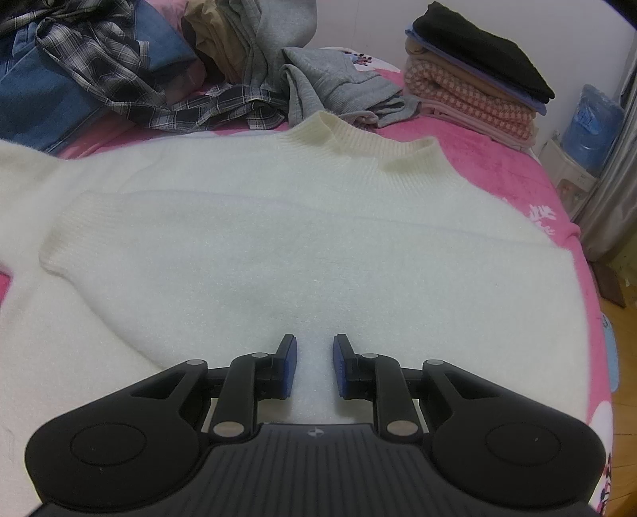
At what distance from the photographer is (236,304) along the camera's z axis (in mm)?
163

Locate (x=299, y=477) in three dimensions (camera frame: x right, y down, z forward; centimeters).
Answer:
(-0.3, 3.7, 4.4)

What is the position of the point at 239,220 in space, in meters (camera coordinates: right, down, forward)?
(-0.049, -0.034, 0.186)

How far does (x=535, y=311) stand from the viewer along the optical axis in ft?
0.525

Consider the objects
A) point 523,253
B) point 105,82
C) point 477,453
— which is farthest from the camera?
point 105,82

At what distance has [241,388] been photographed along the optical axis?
3.00 inches

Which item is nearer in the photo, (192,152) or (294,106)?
(192,152)

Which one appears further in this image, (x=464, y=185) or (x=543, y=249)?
(x=464, y=185)

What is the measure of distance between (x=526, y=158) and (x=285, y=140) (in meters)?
0.386

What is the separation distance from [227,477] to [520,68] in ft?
1.767

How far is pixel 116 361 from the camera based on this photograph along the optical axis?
140 millimetres

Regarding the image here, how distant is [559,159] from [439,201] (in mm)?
1344

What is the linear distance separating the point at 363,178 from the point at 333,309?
0.441 ft

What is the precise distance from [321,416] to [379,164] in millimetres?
218

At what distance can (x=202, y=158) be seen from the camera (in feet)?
0.806

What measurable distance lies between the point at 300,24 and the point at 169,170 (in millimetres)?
347

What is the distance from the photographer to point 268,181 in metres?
0.236

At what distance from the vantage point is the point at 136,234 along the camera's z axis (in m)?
0.179

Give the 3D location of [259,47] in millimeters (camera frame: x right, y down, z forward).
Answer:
(-73, -293, 300)

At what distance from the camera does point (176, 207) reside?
18.9cm

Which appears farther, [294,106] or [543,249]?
[294,106]

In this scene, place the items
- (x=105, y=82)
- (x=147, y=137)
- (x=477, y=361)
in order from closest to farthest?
(x=477, y=361), (x=105, y=82), (x=147, y=137)

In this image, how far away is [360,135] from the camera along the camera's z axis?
10.81 inches
